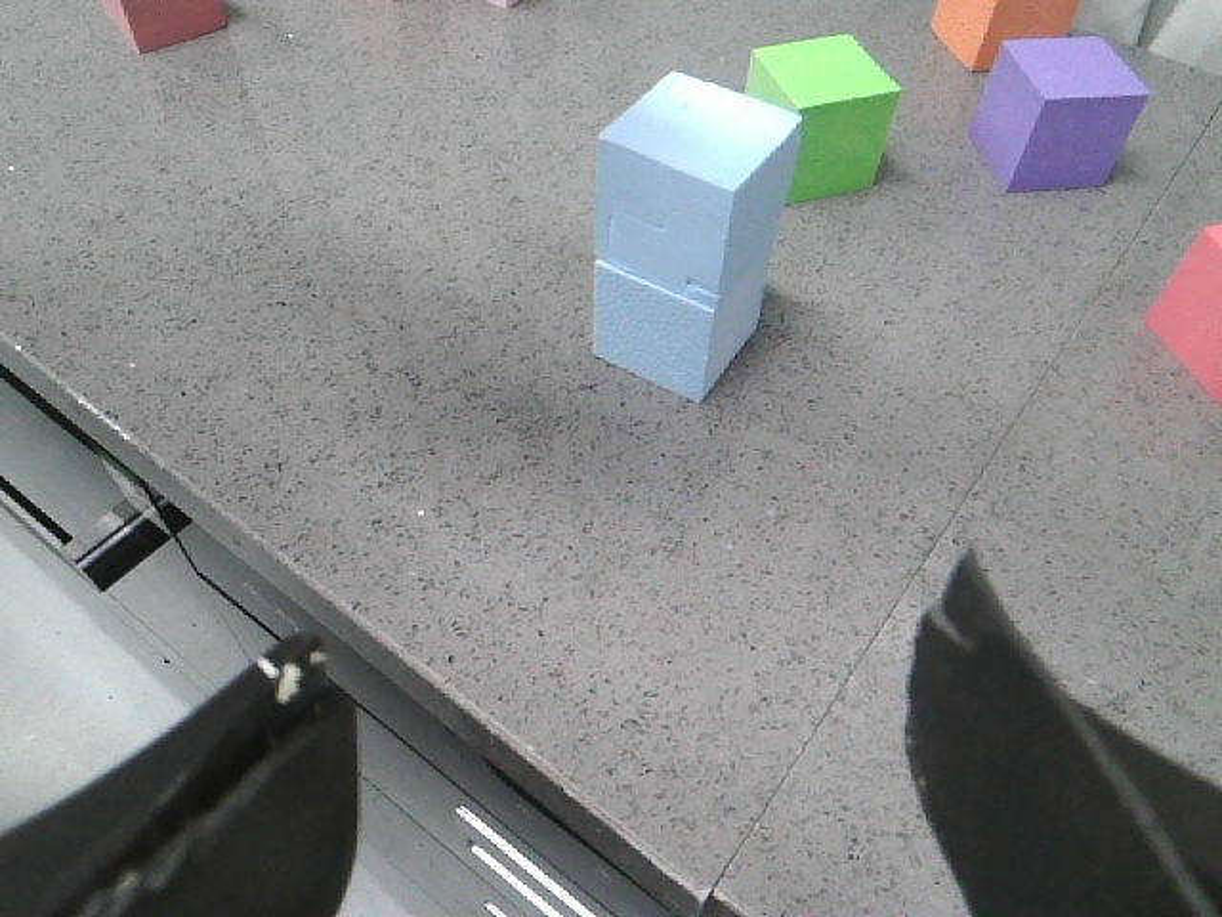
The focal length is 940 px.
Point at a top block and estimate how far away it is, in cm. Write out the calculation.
Location: (697, 161)
Opposite edges: (661, 288), (715, 84)
Apparent size = √((715 − 661)² + (288 − 84)²) = 211 px
Actual size ≈ 8.4 cm
Distance = focal length × actual size ÷ apparent size = 940 × 8.4 ÷ 211 = 37.4 cm
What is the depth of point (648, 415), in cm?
43.2
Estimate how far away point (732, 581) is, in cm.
37.9
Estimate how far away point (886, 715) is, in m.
0.35
